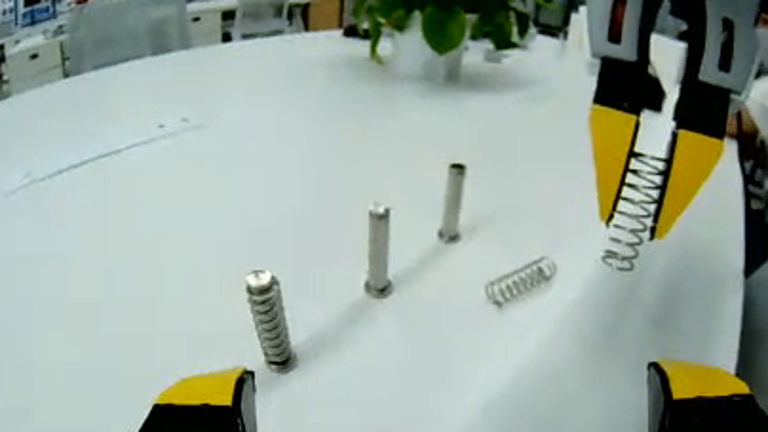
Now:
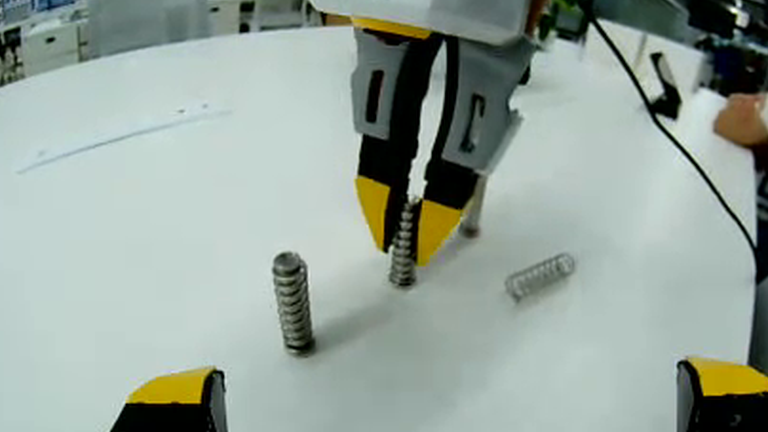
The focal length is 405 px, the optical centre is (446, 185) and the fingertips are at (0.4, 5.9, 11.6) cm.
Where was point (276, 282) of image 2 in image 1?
[251, 301]
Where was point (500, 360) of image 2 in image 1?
[484, 368]
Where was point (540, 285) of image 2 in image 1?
[521, 290]
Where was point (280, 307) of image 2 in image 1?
[257, 324]
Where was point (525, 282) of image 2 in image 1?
[506, 288]
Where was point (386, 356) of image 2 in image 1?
[368, 368]
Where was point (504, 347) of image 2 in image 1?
[487, 355]
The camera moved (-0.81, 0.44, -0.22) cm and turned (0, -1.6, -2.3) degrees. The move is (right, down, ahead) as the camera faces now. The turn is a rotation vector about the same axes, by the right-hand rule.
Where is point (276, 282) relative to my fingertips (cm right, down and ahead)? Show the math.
In image 1: (251, 301)
Lens distortion: too large to triangulate
Estimated depth ≈ 16.0 cm
Right of the camera ≈ -7.3 cm
Down from the camera ≈ 4.2 cm
From the fingertips = (right, down, depth) − fingertips = (-7.3, 4.2, 16.0) − (0.4, 5.9, 11.6) = (-7.7, -1.7, 4.4) cm
If I closed now, would that point be between the fingertips? no
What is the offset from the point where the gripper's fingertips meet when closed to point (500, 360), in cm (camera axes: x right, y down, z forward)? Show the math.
In image 1: (484, 368)
Lens distortion: too large to triangulate
Estimated depth ≈ 19.9 cm
Right of the camera ≈ 2.9 cm
Down from the camera ≈ 9.3 cm
From the fingertips = (right, down, depth) − fingertips = (2.9, 9.3, 19.9) − (0.4, 5.9, 11.6) = (2.5, 3.4, 8.3) cm
If I closed now, would that point be between the fingertips? no
